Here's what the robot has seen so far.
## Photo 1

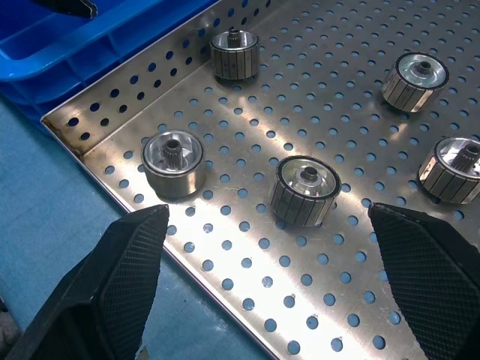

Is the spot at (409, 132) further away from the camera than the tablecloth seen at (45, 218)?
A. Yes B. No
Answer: A.
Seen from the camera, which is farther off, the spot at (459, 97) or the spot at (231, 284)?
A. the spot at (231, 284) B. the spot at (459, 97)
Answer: B.
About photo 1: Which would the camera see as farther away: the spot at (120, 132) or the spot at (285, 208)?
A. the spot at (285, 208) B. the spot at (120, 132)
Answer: B.
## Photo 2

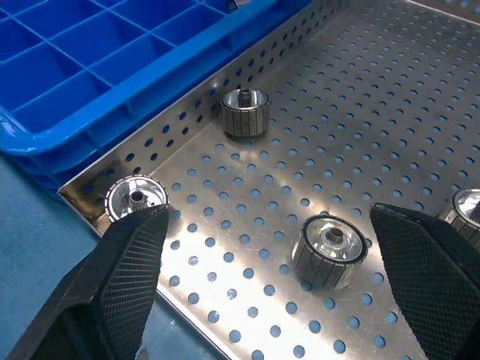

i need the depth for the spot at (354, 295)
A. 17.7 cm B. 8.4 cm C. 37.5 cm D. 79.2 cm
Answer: A.
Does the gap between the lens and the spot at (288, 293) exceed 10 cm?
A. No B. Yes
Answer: B.
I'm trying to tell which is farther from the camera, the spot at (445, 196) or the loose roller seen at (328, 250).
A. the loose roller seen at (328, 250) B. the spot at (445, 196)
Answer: B.
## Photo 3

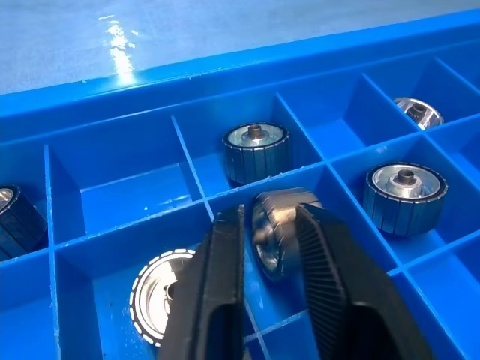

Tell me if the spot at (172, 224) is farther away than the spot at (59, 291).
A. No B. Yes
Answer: B.
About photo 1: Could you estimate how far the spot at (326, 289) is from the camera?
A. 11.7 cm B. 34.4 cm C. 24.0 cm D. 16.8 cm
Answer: D.
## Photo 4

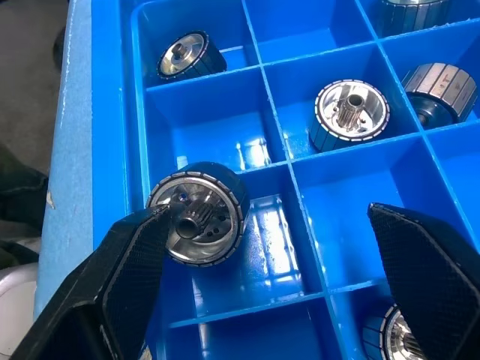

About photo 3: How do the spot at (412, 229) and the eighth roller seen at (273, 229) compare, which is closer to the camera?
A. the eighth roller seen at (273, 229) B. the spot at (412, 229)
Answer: A.
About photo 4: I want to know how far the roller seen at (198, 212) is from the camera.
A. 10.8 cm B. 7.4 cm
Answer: A.
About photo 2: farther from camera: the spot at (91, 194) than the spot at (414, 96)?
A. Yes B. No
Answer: B.
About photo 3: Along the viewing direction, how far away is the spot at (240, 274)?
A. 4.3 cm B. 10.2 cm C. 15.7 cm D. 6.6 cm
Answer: D.
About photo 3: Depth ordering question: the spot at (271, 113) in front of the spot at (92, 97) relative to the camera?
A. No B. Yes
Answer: A.
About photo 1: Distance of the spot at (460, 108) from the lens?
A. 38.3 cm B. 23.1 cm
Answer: B.
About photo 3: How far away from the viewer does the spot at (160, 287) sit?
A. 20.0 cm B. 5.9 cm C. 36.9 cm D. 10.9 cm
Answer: D.
